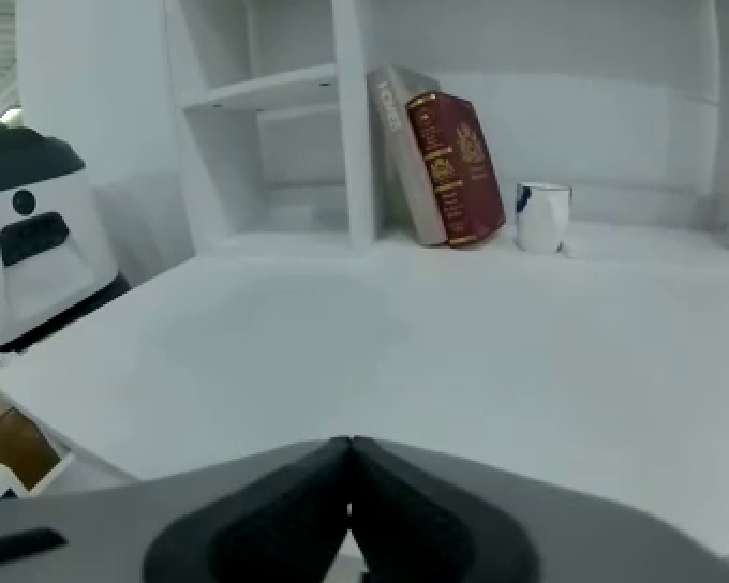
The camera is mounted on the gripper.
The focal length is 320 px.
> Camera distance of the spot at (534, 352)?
Somewhere near 243 millimeters.
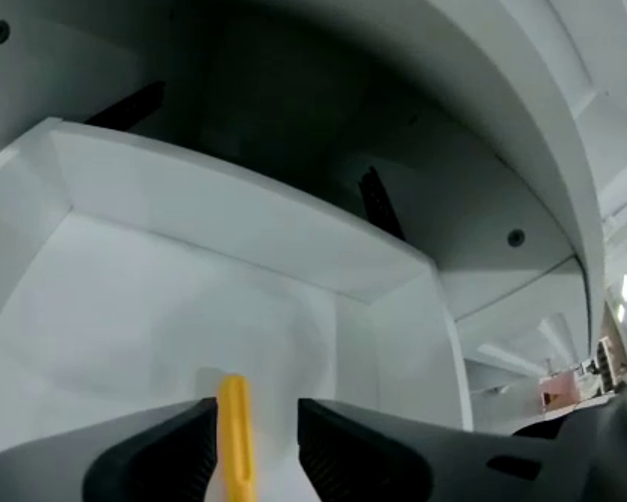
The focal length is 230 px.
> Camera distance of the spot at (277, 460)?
Somewhere near 117 millimeters.
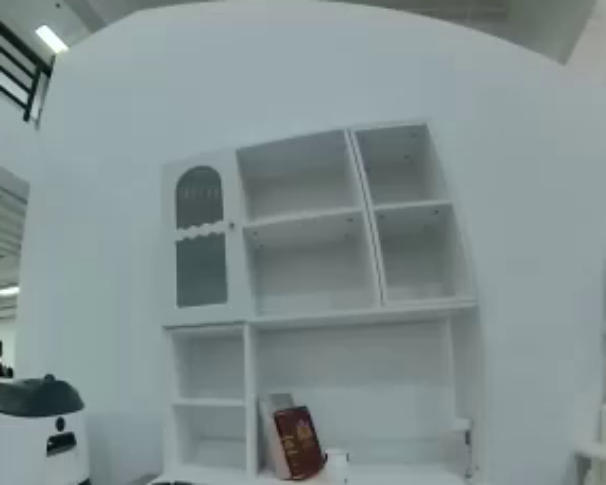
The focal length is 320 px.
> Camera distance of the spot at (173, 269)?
Somewhere near 1085 millimeters.
